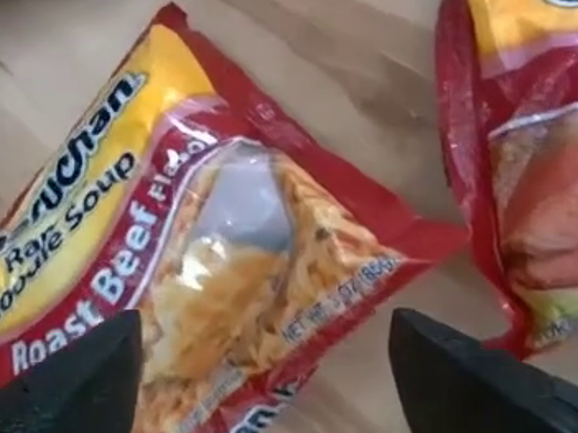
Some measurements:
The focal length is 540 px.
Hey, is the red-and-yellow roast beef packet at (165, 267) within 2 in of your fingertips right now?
yep
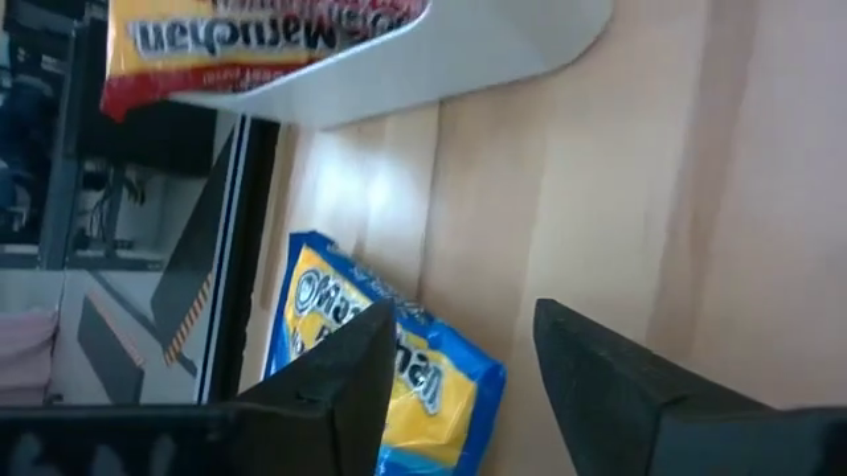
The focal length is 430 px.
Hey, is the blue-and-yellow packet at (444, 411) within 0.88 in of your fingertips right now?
nope
